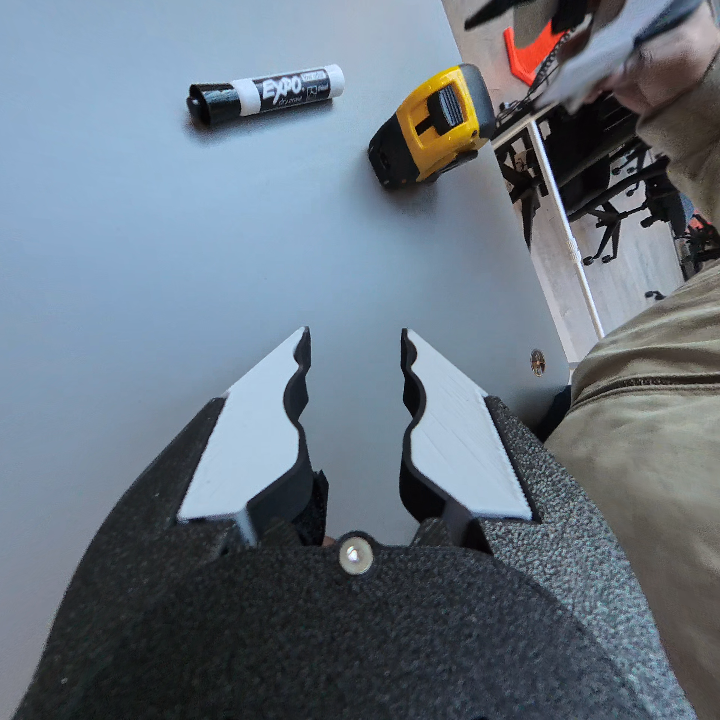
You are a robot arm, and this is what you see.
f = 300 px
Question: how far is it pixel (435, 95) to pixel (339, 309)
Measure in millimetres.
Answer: My estimate is 157 millimeters.

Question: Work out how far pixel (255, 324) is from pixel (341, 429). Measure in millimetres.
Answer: My estimate is 93 millimeters.

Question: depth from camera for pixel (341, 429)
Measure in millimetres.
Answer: It's about 216 millimeters away.

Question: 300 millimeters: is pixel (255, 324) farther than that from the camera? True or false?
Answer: false

